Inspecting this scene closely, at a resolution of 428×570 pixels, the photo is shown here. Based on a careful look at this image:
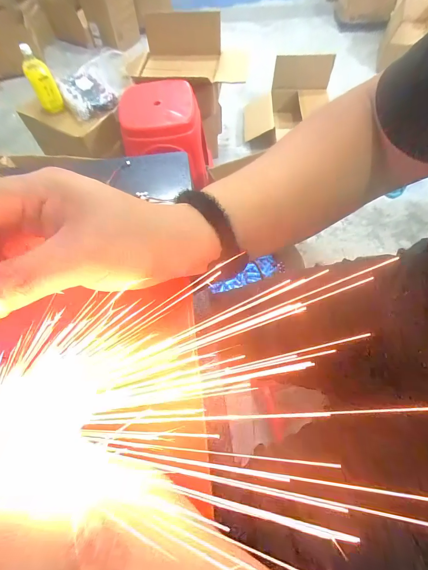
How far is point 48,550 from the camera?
0.093 m

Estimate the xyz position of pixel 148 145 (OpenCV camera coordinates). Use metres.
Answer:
(-0.225, -0.482, 0.950)

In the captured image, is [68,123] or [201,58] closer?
[68,123]

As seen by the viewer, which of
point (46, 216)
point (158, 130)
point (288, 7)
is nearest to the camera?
point (46, 216)

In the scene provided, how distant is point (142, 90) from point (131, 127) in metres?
0.186

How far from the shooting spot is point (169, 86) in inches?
37.84

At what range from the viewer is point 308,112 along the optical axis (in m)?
1.562

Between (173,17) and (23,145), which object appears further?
(23,145)

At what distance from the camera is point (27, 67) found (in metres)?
0.932

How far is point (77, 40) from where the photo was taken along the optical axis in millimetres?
1938

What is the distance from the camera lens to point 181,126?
910mm

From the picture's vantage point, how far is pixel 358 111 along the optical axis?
23.4 centimetres

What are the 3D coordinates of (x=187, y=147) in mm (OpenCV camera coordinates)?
(-97, -498, 1001)

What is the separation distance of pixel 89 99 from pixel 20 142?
31.68 inches

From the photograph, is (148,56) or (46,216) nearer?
(46,216)

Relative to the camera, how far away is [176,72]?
3.950ft

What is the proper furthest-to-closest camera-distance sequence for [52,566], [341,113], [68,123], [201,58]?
[201,58], [68,123], [341,113], [52,566]

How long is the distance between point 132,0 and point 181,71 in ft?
3.365

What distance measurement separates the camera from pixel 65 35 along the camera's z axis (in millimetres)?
1899

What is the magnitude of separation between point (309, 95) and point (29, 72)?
1.324m

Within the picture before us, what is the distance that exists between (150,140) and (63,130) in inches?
13.85

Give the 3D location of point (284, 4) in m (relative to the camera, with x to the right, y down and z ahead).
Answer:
(0.479, -1.900, 1.867)

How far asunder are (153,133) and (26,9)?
5.557 ft
